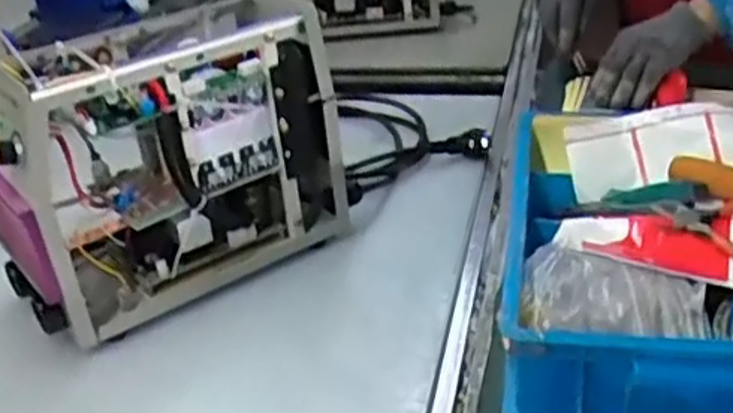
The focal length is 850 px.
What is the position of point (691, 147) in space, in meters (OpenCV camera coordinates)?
(0.301, -0.055, 0.791)

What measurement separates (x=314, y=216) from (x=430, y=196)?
12.9 cm

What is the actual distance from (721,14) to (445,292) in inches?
21.23

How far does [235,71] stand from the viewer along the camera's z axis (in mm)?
783

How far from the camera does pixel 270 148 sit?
809mm

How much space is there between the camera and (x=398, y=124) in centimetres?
111.1

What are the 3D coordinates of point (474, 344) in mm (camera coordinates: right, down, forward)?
(92, 117, 725)

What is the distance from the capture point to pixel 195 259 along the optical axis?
81.1 centimetres

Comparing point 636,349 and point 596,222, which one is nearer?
point 636,349

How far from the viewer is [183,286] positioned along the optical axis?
0.814 meters

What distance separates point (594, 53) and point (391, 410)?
2.370 ft

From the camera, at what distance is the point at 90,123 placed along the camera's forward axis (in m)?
0.697

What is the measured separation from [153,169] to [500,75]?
2.265 ft

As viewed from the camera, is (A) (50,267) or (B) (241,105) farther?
(B) (241,105)

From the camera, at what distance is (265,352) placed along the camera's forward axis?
27.15 inches

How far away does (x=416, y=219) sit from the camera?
884 mm

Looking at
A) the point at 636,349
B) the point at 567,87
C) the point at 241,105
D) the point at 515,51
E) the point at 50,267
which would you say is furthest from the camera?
the point at 515,51

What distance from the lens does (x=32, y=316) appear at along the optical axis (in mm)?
763

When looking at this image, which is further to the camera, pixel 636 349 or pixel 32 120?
pixel 32 120

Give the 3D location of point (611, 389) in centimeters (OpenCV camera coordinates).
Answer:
(15.9, 11.9, 55.8)

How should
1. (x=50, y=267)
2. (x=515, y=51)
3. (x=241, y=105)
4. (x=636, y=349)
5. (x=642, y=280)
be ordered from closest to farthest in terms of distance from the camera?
(x=636, y=349)
(x=642, y=280)
(x=50, y=267)
(x=241, y=105)
(x=515, y=51)

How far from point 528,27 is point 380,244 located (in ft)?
1.933

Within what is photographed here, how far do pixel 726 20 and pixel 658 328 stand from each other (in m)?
0.605
